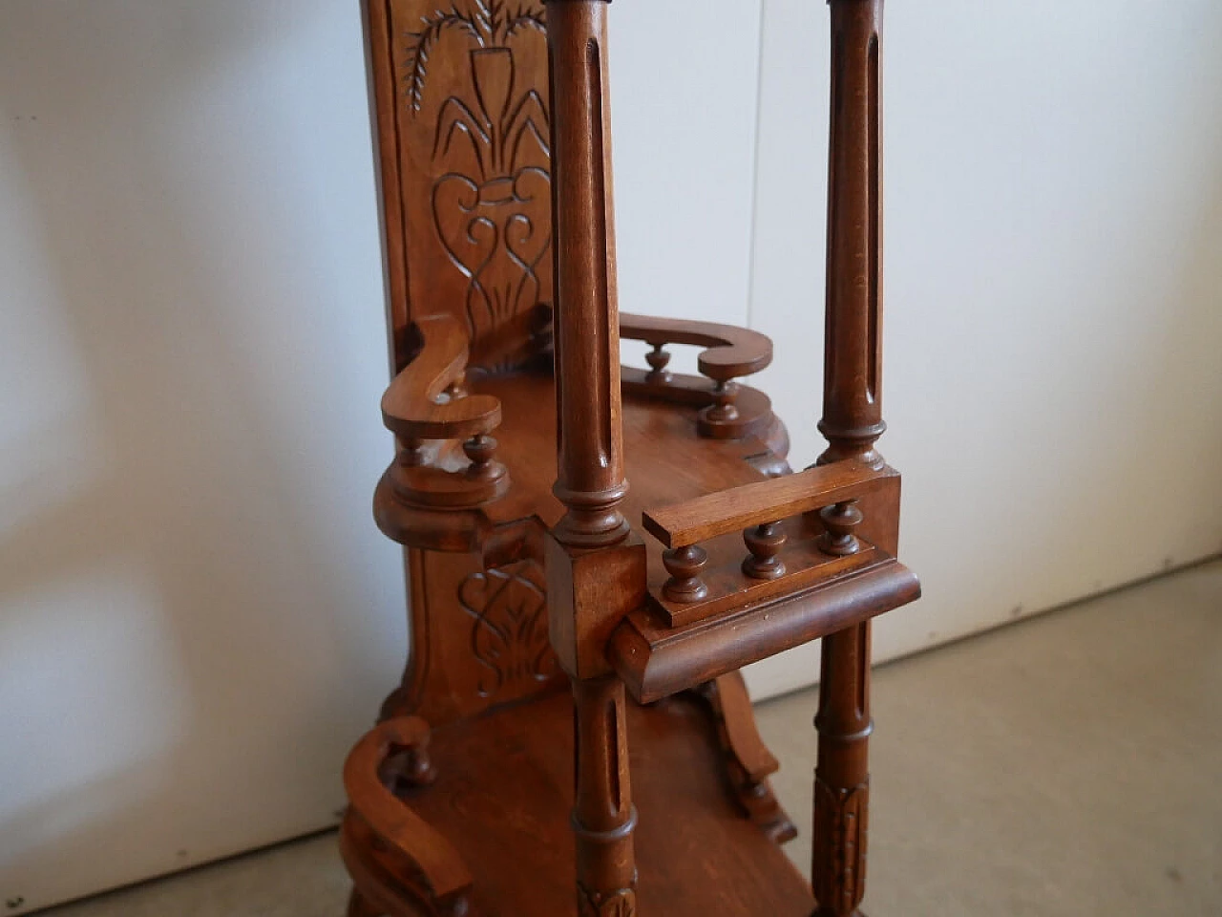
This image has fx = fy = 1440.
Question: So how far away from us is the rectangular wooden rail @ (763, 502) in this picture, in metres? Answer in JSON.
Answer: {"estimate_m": 0.907}

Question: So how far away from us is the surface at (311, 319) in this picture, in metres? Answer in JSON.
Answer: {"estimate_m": 1.278}

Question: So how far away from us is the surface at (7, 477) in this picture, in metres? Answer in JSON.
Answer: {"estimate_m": 1.229}

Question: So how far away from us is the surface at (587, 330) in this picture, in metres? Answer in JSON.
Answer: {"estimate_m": 0.850}

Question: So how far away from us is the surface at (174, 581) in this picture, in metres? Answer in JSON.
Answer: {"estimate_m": 1.318}

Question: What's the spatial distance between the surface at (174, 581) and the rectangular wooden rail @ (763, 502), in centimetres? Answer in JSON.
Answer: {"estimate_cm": 65.0}

